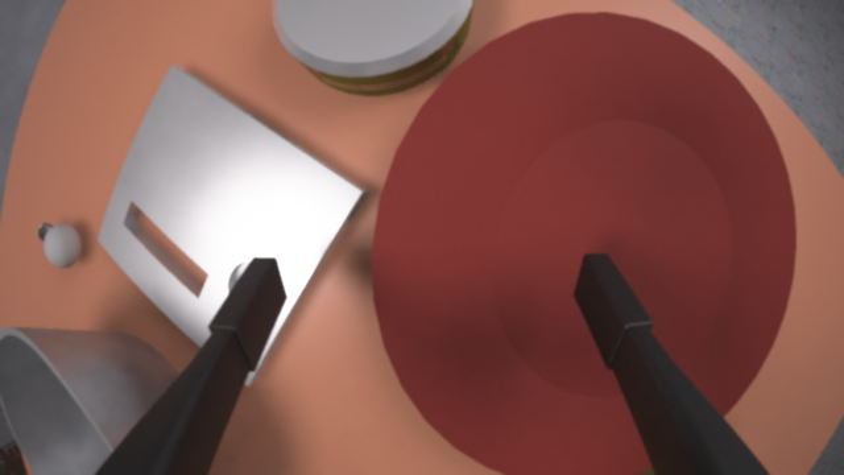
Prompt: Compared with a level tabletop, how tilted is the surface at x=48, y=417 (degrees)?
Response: 73 degrees.

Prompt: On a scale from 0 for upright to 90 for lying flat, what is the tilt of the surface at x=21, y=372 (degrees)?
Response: 16 degrees.

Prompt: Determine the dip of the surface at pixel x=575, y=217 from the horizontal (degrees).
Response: 0 degrees.

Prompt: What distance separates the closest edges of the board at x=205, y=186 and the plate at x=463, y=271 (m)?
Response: 0.01 m.

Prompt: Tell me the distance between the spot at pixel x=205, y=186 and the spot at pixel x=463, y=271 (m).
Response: 0.13 m.

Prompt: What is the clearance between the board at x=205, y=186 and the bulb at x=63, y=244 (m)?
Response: 0.03 m.

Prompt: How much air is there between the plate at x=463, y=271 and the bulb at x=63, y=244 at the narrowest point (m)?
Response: 0.21 m.

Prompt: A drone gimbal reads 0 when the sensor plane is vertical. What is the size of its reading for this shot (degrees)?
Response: 84 degrees.

